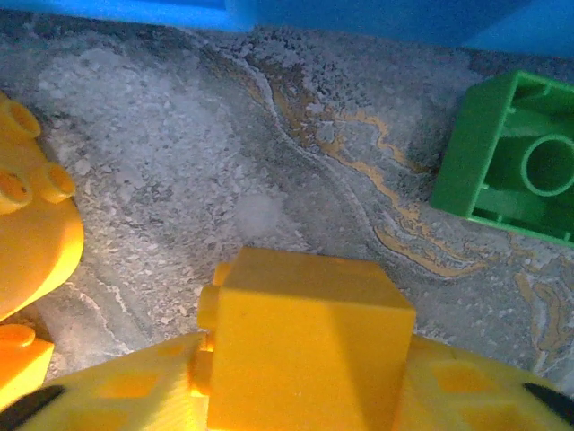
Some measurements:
1. The arm must reach the green brick @ <516, 162>, starting from the orange-yellow brick @ <309, 323>; which direction across the image is that, right or left?
right
2. After rotating the picture half a turn, is the orange-yellow brick @ <309, 323> on the left or right of the green brick @ <516, 162>?
right
